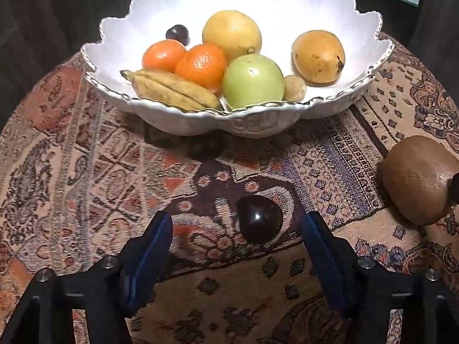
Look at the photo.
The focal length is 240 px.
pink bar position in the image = No pink bar in this image.
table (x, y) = 82,200
